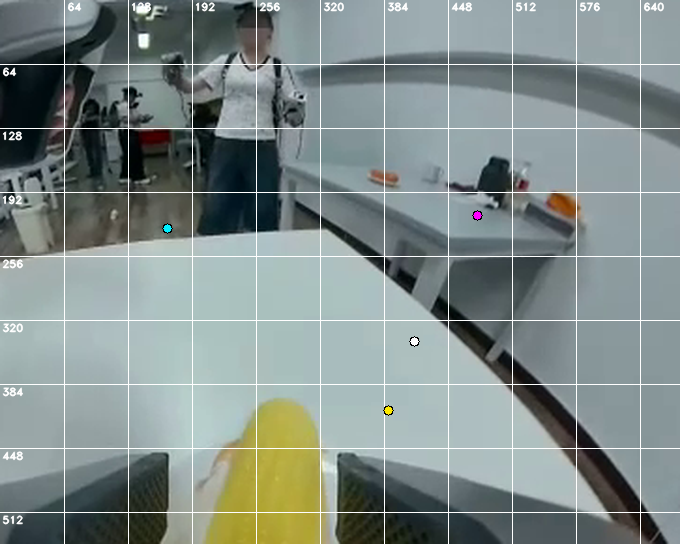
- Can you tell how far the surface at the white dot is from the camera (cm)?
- 29.0 centimetres.
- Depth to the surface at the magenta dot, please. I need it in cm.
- 101.6 centimetres.
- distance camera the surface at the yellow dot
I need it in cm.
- 20.8 centimetres.
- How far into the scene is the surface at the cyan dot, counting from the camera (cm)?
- 217.6 centimetres.
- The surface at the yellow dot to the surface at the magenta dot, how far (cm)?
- 96.6 centimetres.
